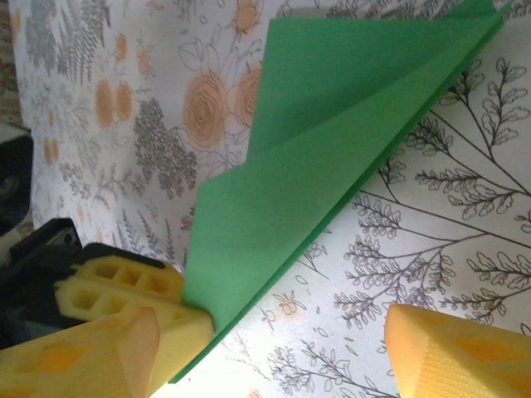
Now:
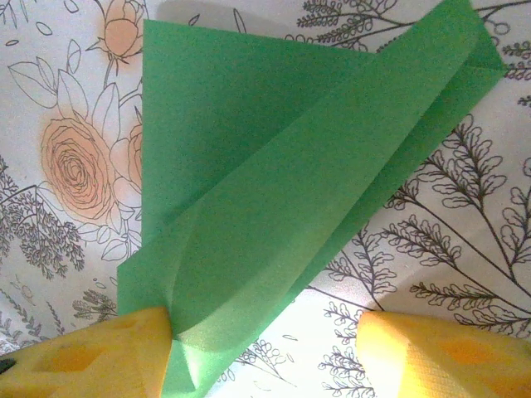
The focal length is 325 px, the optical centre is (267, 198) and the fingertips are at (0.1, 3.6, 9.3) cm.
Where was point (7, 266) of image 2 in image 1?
[147, 192]
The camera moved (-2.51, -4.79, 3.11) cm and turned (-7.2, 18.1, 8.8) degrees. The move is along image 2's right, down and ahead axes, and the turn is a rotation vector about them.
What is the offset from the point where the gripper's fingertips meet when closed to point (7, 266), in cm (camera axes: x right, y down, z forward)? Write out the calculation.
Match in image 1: (147, 192)
Lens distortion: small
With the camera's turn undone = (147, 192) rotated by (7.2, -18.1, -8.8) degrees = (6, 177)
Disparity in y = 177 - 266 = -89 px
Pixels from centre = 177 - 198 = -21 px
Depth = (focal length * move down - pixels from centre * move ahead) / disparity = (325 * (-4.79) - (-21) * 3.11) / (-89) = (-1556.75 - (-65.31)) / (-89) = -1491.44 / (-89) = 16.8 cm
Right of the camera ~ -13.7 cm
Down from the camera ~ 3.5 cm
From the fingertips = (right, down, depth) - fingertips = (-13.7, 3.5, 16.8) - (0.1, 3.6, 9.3) = (-13.8, -0.1, 7.5) cm
If I closed now, would that point be between the fingertips? no
